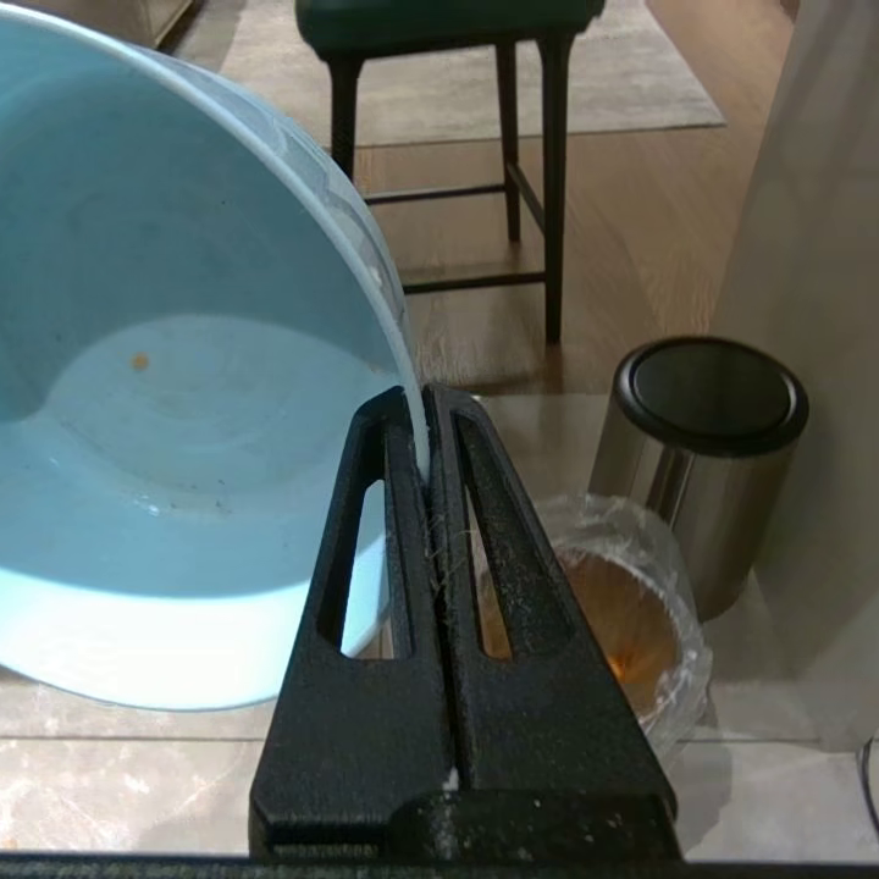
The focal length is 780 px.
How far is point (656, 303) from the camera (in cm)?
154.8
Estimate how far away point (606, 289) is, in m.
1.59
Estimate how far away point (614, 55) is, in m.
2.54
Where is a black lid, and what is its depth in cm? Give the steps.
Position in the image: (707, 392)
Edges: (617, 377), (806, 415)
Size in pixels = √((806 - 617)² + (415 - 377)²) = 193 px
True size ≈ 20.1 cm
Distance from the camera = focal length · true size / size in pixels = 780 · 20.1 / 193 = 81.2 cm
